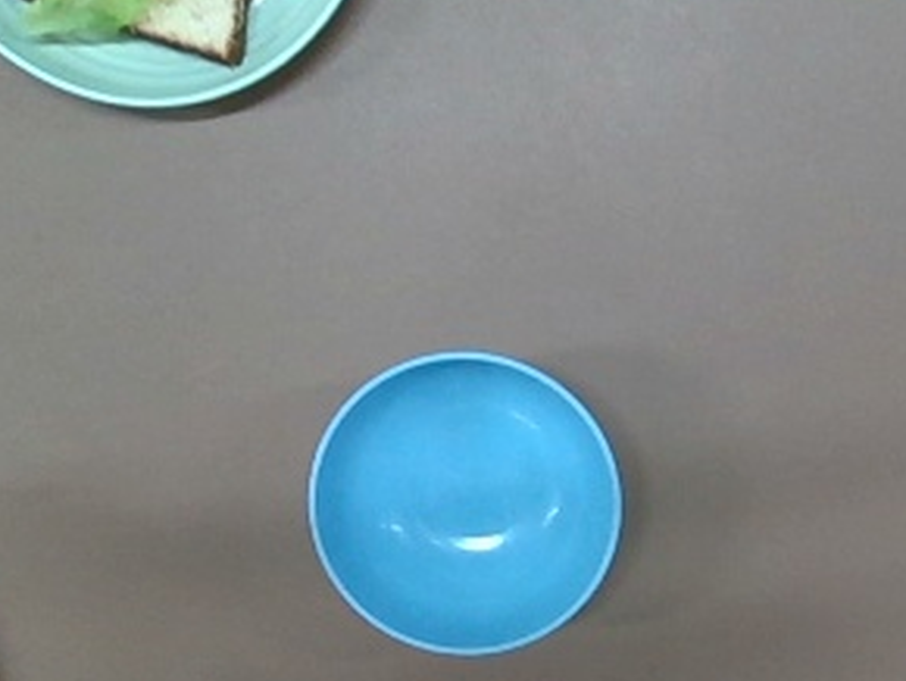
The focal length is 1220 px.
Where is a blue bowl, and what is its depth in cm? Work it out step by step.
Location: (463, 485)
Edges: (310, 504), (620, 504)
Size in the image = 620 - 310 = 310 px
Actual size ≈ 13.6 cm
Depth = focal length × actual size / size in the image = 1220 × 13.6 / 310 = 53.5 cm
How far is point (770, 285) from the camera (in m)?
0.55
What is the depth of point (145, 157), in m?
0.54
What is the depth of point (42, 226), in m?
0.55
